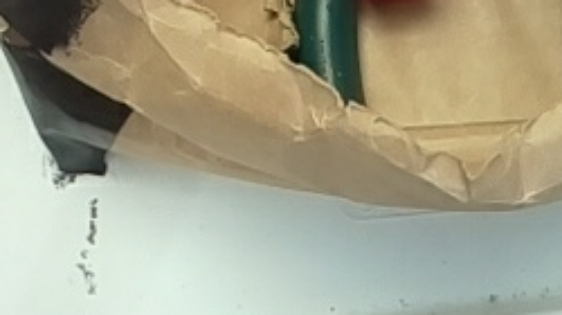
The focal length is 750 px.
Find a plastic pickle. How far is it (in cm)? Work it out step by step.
Location: (331, 32)
Edge pixels: (299, 37), (359, 33)
Apparent size = √((359 - 299)² + (37 - 33)²) = 60 px
Real size ≈ 2.1 cm
Distance = focal length · real size / apparent size = 750 · 2.1 / 60 = 26.2 cm
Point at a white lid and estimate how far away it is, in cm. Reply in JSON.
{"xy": [399, 284], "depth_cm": 26.5}
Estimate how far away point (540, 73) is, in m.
0.265
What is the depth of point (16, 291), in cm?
27.0
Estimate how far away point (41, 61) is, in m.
0.176
